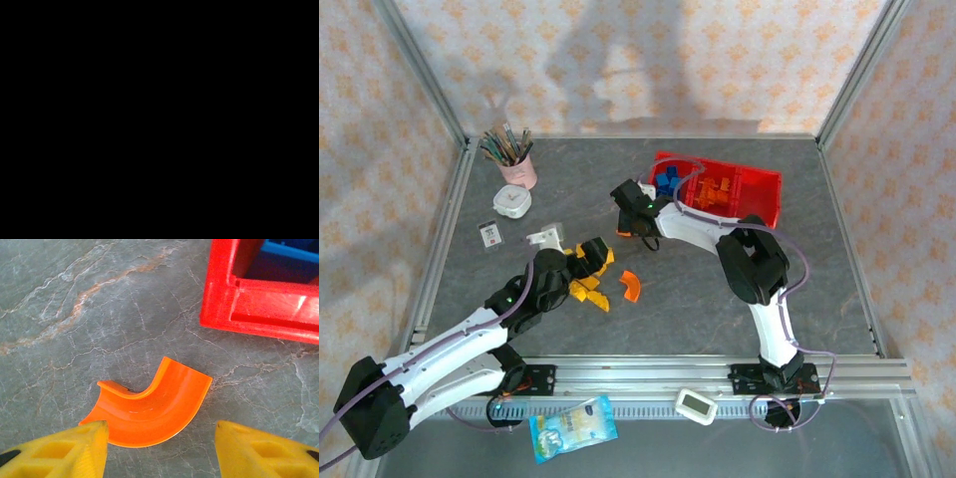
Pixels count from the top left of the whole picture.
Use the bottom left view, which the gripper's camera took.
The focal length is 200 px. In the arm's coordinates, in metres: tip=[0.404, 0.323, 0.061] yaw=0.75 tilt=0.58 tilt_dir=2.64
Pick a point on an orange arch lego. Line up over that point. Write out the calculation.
Orange arch lego: at (150, 411)
Going straight down, the gripper lands at: (170, 418)
Offset right in the image ≈ -0.012 m
Offset up in the image ≈ 0.005 m
Image right, in the arm's axes = (cos(yaw), sin(yaw)) = (cos(0.75), sin(0.75)) = (0.732, 0.682)
Image up, in the arm's axes = (-sin(yaw), cos(yaw)) = (-0.682, 0.732)
Move = offset right * image right + offset up * image up = -0.012 * (0.732, 0.682) + 0.005 * (-0.682, 0.732) = (-0.012, -0.005) m
New position = tip + move = (0.404, 0.323) + (-0.012, -0.005) = (0.392, 0.318) m
Length of the move = sqrt((-0.012)^2 + (-0.005)^2) = 0.013 m
Lined up before the move (within 0.02 m)? 0.013 < 0.02, so yes
